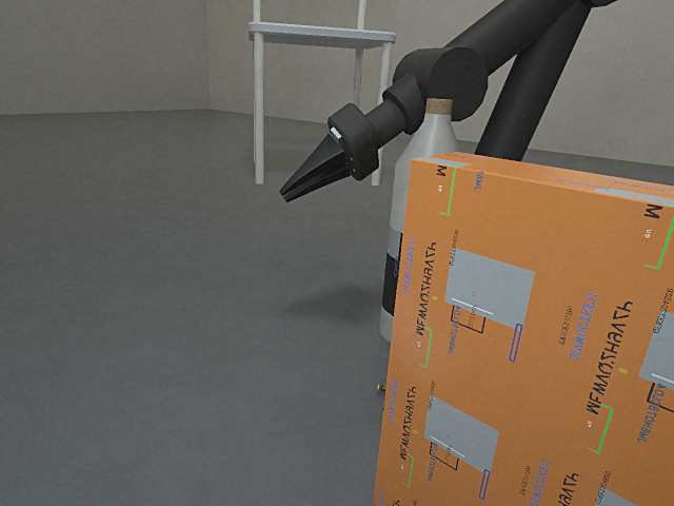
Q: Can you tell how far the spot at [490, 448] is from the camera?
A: 11.0 inches
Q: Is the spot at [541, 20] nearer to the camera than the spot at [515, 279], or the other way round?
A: the spot at [515, 279]
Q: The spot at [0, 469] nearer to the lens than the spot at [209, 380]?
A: yes
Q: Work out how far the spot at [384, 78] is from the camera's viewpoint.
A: 55.6 inches
